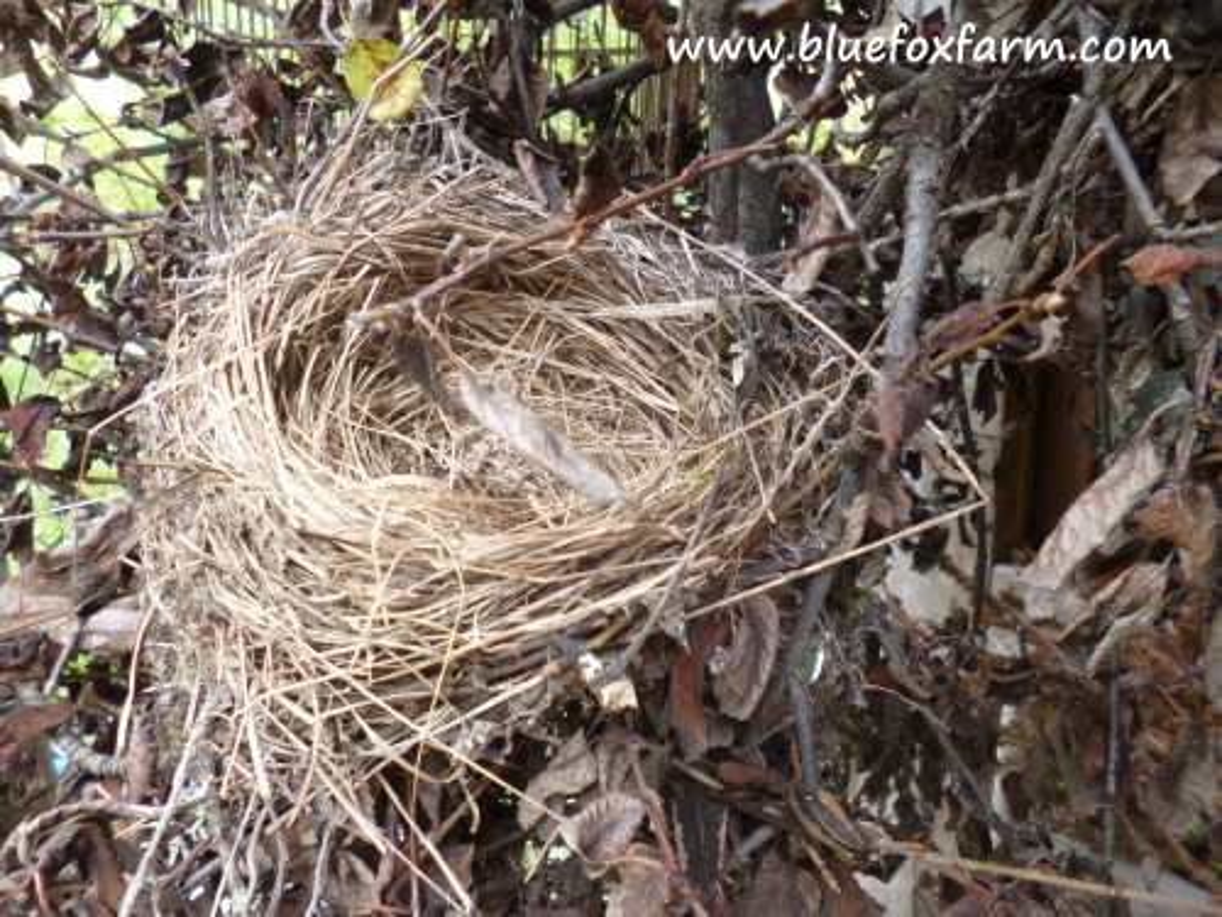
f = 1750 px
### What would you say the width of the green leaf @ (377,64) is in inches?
0.6

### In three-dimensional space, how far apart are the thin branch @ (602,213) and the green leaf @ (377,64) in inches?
3.7

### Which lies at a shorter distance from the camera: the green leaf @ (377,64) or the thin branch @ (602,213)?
thin branch

